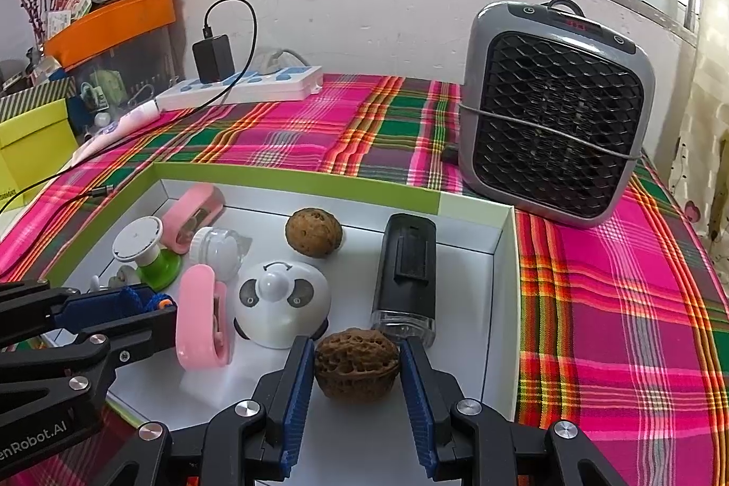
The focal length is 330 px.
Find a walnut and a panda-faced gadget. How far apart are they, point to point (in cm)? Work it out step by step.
Walnut: at (357, 363), depth ~ 10.8 cm
Panda-faced gadget: at (283, 299), depth ~ 13.5 cm
Offset across the image ~ 3.6 cm
Depth offset = 13.5 - 10.8 = 2.7 cm
Distance = sqrt(offset across the image**2 + depth offset**2) = sqrt(3.6**2 + 2.7**2) = 4.5 cm
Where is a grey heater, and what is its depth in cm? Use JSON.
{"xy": [558, 92], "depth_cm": 13.1}
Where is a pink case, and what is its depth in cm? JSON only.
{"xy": [201, 313], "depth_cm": 12.7}
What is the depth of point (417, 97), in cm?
34.8
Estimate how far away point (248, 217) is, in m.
0.200
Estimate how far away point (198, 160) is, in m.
0.265
